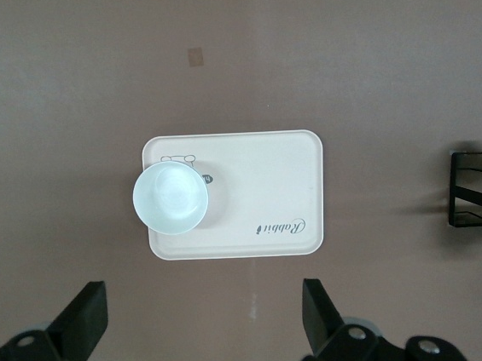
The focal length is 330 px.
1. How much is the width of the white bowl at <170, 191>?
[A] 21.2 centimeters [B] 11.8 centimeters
[B] 11.8 centimeters
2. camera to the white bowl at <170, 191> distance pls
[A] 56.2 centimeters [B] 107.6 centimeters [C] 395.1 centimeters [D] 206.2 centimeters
[A] 56.2 centimeters
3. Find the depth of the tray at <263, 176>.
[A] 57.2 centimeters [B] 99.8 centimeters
[A] 57.2 centimeters
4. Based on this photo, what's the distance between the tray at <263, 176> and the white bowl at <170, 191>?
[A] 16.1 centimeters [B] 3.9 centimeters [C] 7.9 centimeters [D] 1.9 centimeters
[A] 16.1 centimeters
